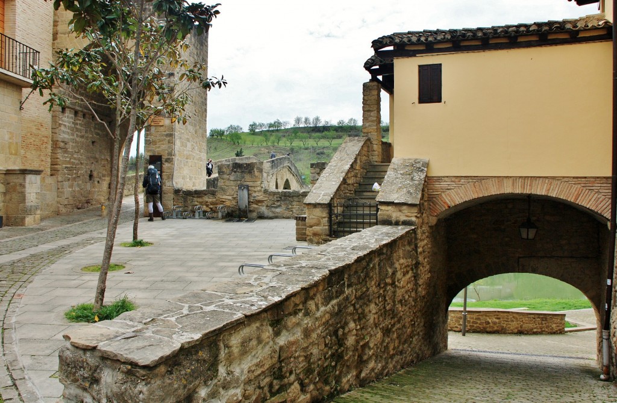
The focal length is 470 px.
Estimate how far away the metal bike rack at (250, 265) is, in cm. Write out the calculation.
Edges: (239, 274), (266, 265)
True size ≈ 37.9 cm
Size in the image = √((266 - 239)² + (274 - 265)²) = 28 px
Depth = focal length × true size / size in the image = 470 × 37.9 / 28 = 636.2 cm
